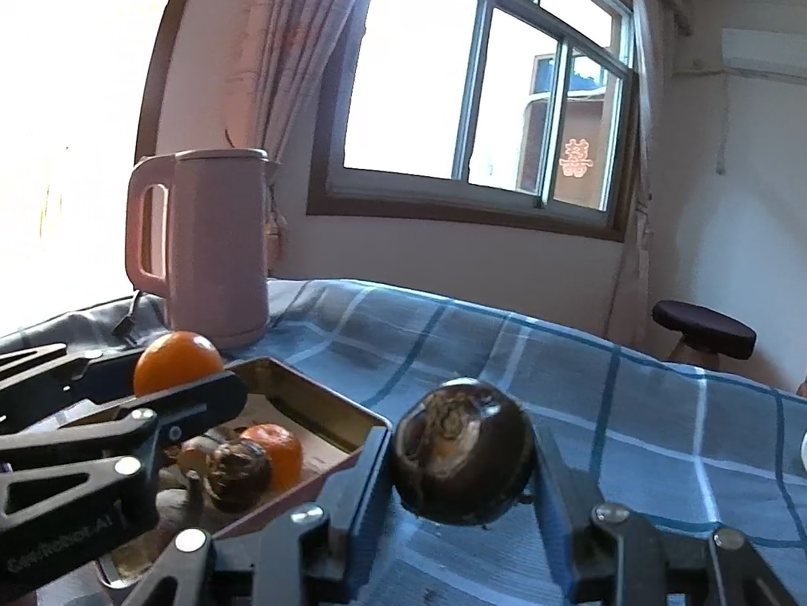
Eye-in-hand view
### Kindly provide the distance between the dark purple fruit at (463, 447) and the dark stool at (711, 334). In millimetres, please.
~2047 mm

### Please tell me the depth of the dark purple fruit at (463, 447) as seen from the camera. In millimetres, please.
~99 mm

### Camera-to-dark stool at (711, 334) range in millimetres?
~1710 mm

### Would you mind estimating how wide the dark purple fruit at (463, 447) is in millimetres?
~38 mm

